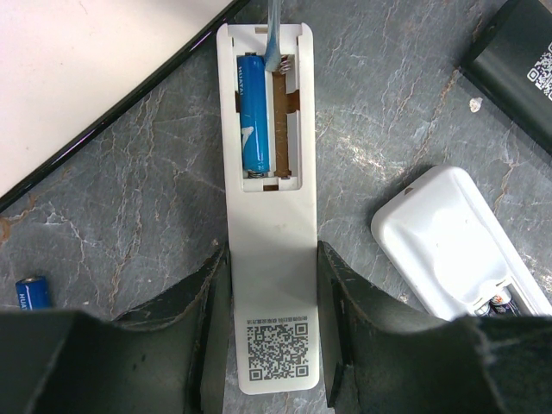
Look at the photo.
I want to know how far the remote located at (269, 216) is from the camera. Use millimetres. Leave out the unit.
130

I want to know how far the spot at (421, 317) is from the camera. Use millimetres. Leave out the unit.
71

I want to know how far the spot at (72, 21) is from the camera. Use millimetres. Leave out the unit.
123

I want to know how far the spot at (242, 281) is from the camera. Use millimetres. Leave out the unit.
133

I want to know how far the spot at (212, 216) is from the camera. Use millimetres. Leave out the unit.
149

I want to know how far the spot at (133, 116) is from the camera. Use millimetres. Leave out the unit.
139

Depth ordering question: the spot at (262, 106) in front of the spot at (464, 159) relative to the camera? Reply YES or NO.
YES

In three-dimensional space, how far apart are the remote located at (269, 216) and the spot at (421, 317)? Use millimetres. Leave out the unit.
71

